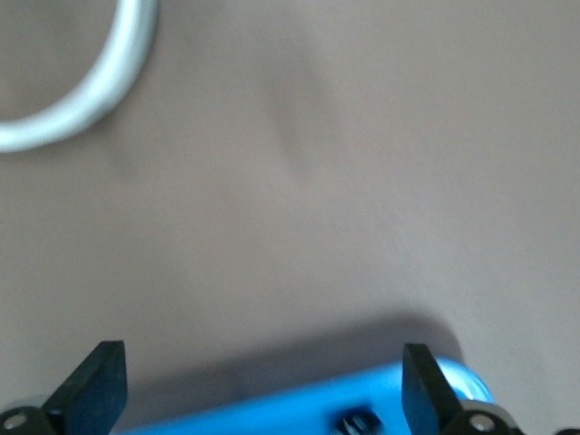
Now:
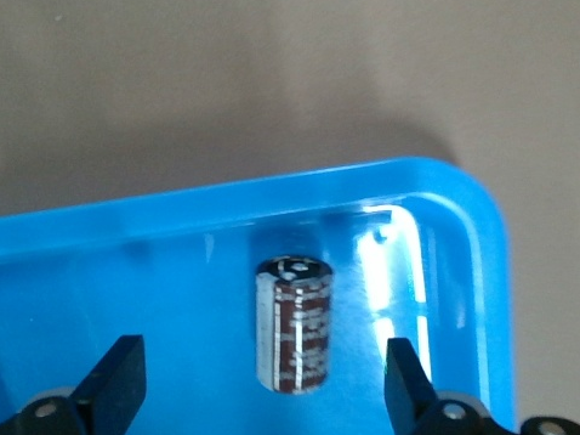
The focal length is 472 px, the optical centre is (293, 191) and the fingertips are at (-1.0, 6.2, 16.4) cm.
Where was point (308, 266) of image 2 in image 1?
[365, 422]
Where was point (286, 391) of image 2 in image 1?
out of view
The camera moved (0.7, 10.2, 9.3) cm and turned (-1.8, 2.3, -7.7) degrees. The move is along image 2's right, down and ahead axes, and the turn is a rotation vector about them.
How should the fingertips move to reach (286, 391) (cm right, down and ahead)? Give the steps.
In image 1: out of view, so can't triangulate
Estimated depth: about 18.2 cm
Right of the camera = (x - centre x) * depth / focal length = (286 - 293) * 18.2 / 472 = -0.3 cm
Down from the camera = (y - centre y) * depth / focal length = (391 - 191) * 18.2 / 472 = 7.7 cm
Offset = (right, down, depth) - fingertips = (-0.3, 7.7, 18.2) - (-1.0, 6.2, 16.4) = (0.7, 1.5, 1.8) cm
Between the fingers? no
